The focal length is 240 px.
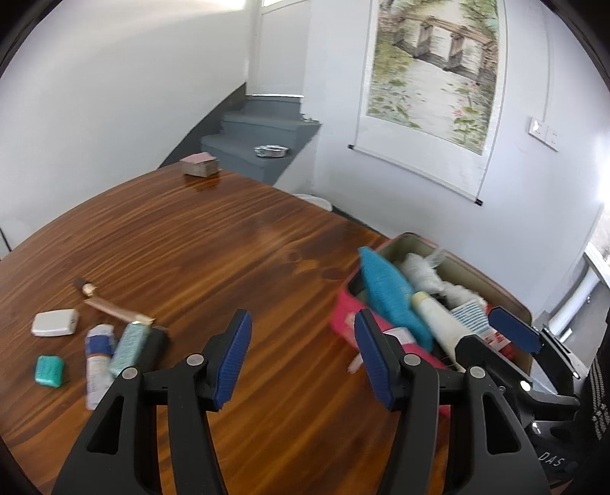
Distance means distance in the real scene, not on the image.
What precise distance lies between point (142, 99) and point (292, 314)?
6.076 ft

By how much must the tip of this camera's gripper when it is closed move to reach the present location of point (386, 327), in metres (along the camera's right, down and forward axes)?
(0.076, 0.030, 0.060)

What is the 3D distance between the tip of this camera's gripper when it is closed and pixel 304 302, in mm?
155

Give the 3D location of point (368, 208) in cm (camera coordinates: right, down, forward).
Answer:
(41.2, -28.3, 136.7)

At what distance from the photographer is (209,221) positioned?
1.341 ft

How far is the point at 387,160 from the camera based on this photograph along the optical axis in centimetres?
112.9

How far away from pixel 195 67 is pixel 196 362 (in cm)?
207.4

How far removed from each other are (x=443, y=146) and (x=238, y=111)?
1.730m

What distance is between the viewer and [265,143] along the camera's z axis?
148.7 cm

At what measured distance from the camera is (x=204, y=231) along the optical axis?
1.255 ft

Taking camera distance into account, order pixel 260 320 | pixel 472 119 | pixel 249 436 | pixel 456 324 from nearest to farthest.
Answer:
pixel 249 436 < pixel 456 324 < pixel 260 320 < pixel 472 119

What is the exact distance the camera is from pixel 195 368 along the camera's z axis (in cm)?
6.9

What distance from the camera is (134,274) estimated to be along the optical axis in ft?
0.946

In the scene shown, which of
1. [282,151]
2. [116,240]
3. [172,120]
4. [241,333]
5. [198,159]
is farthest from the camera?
[172,120]

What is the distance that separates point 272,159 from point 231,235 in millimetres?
1036

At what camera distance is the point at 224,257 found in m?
0.335

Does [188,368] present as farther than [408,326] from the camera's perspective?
No

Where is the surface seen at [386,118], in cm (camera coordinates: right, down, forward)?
(44.8, -71.5, 101.8)

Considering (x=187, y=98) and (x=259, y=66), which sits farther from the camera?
(x=259, y=66)

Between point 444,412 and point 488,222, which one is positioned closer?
point 444,412

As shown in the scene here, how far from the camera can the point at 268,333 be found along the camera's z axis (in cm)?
24.6

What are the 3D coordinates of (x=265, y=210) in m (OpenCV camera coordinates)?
(-0.068, -0.085, 0.449)

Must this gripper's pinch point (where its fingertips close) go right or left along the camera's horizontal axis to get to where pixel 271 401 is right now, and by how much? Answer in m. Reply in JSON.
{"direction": "left", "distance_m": 0.027}

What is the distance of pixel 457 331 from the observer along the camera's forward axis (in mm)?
171

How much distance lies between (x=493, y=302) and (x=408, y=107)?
41.89 inches

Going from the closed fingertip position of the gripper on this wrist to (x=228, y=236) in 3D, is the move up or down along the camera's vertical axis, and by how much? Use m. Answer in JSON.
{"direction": "up", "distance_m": 0.065}

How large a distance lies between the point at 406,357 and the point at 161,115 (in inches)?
78.15
